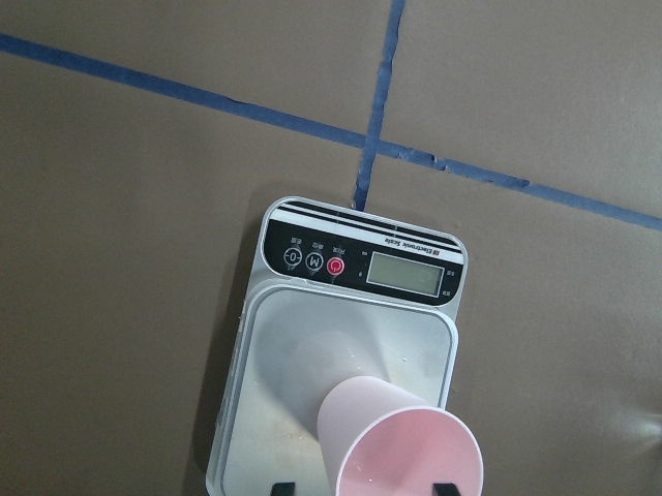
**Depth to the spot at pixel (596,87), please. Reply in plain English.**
Roughly 383 mm from the viewpoint.

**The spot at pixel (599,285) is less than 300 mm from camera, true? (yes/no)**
No

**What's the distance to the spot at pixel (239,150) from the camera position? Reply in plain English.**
That's 318 mm.

